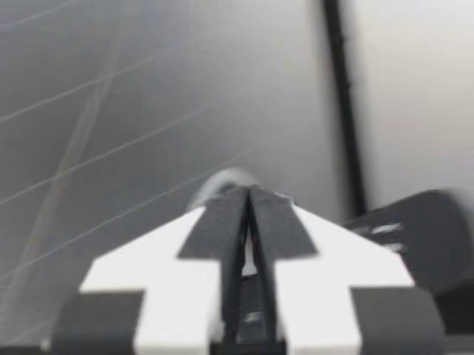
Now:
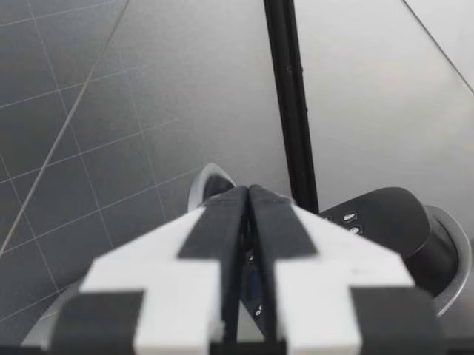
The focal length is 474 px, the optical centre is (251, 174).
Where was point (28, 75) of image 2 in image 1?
[47, 70]
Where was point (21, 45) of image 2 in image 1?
[35, 39]
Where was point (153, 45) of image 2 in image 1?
[183, 25]
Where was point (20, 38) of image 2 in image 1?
[34, 31]
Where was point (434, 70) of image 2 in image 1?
out of view
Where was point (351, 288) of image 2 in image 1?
on the gripper
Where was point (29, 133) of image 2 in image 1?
[55, 132]
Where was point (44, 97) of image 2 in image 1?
[67, 93]
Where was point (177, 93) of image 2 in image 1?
[214, 77]
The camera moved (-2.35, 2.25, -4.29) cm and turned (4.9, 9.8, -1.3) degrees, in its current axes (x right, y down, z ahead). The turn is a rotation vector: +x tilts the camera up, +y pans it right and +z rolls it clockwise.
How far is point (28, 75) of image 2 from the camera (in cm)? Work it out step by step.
Same point in image 1: (47, 70)
Lens distortion: small
Without the rotation = (47, 70) rotated by (-4.9, -9.8, 1.3) degrees = (-51, 98)
Parallax in x = -51 − 28 = -79 px
Pixels from centre = -51 − 251 = -302 px
Depth = (focal length × move right − pixels from centre × move ahead) / parallax = (474 × (-2.35) − (-302) × (-4.29)) / (-79) = (-1113.9 − 1295.58) / (-79) = -2409.48 / (-79) = 30.5 cm
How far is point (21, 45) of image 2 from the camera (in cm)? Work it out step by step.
Same point in image 1: (35, 39)
Lens distortion: small
Without the rotation = (35, 39) rotated by (-4.9, -9.8, 1.3) degrees = (-63, 65)
Parallax in x = -63 − 21 = -84 px
Pixels from centre = -63 − 251 = -314 px
Depth = (focal length × move right − pixels from centre × move ahead) / parallax = (474 × (-2.35) − (-314) × (-4.29)) / (-84) = (-1113.9 − 1347.06) / (-84) = -2460.96 / (-84) = 29.3 cm
